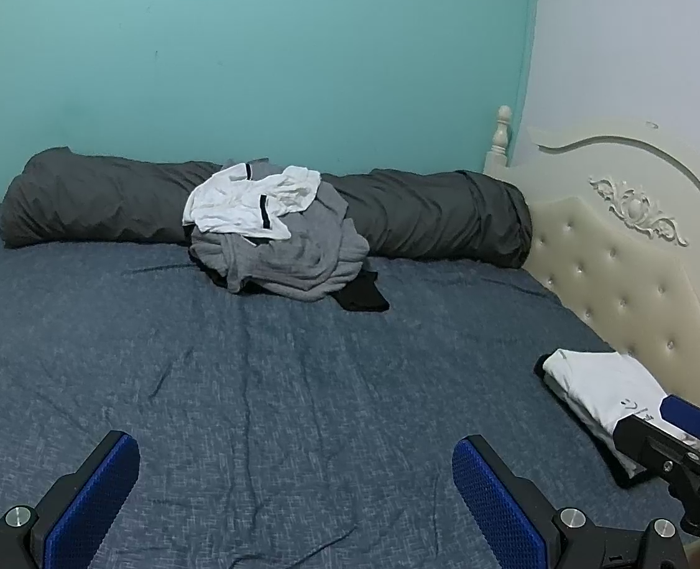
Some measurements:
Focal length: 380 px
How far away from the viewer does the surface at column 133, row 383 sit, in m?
~0.531 m

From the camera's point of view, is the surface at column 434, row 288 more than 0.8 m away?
yep

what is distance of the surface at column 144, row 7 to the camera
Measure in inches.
~34.2 in

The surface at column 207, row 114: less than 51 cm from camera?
nope

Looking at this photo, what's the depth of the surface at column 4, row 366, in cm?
~45.7 cm

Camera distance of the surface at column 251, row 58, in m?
~1.069 m

